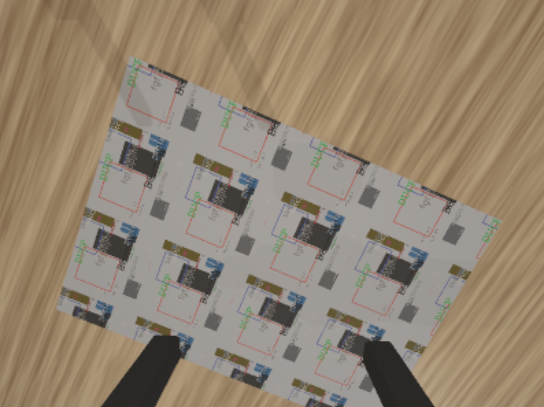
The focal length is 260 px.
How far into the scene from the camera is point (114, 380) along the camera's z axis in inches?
8.55

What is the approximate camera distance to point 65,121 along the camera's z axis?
0.20 metres

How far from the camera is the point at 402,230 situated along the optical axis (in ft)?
0.65

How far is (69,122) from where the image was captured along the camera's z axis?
19.9 centimetres

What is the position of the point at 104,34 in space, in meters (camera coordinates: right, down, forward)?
(-0.116, -0.115, 0.194)

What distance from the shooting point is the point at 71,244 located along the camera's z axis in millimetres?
207

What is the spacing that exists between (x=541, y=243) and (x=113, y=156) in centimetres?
33.2

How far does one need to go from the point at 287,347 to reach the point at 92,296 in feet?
0.55

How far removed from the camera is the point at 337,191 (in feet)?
0.65

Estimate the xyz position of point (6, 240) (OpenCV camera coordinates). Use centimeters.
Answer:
(-21.4, 3.2, 20.9)

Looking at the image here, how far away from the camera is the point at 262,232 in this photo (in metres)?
0.20

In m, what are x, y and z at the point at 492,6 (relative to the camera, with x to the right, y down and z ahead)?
(0.146, -0.128, 0.185)

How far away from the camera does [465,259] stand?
0.20 m

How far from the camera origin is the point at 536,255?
0.650 ft
